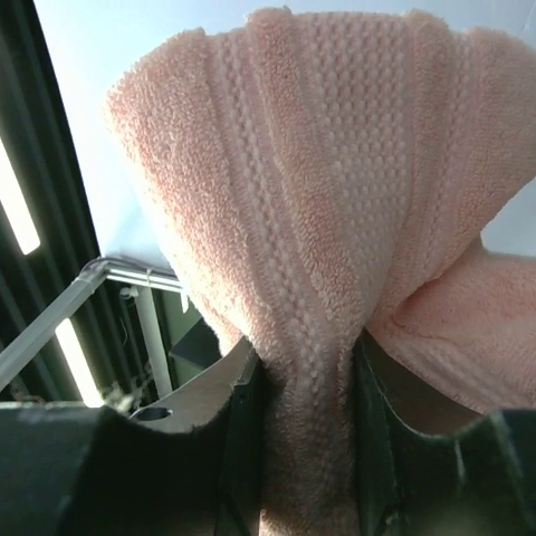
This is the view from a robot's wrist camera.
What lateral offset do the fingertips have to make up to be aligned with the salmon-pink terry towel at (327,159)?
right by 0.2 in
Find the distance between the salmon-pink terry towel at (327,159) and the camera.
4.1 in
